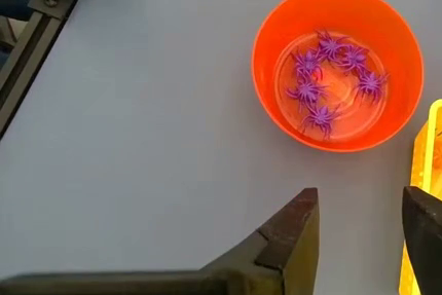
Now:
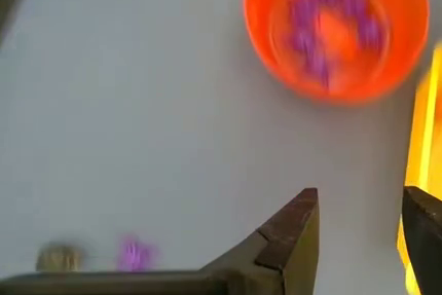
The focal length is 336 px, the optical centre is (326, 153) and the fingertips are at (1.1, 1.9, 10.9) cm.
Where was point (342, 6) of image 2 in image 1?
[344, 63]
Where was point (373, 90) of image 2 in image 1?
[374, 141]
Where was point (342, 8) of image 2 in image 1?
[344, 65]
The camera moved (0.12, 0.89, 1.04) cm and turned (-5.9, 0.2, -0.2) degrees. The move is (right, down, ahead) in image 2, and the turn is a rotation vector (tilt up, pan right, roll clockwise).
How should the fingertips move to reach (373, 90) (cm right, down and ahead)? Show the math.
In image 1: (374, 141)
Lens distortion: small
Without the rotation = (374, 141) rotated by (5.9, -0.2, 0.2) degrees = (373, 106)
Parallax in y = 106 - 90 = 16 px
Pixels from centre = 106 - 153 = -47 px
Depth = (focal length · move down - pixels from centre · move ahead) / parallax = (336 · 0.89 - (-47) · 1.04) / 16 = (299.04 - (-48.88)) / 16 = 347.92 / 16 = 21.7 cm
Right of the camera = (x - centre x) · depth / focal length = (373 - 326) · 21.7 / 336 = 3.0 cm
Down from the camera = (y - centre y) · depth / focal length = (90 - 153) · 21.7 / 336 = -4.1 cm
Offset = (right, down, depth) - fingertips = (3.0, -4.1, 21.7) - (1.1, 1.9, 10.9) = (1.9, -6.0, 10.8) cm
Between the fingers? no
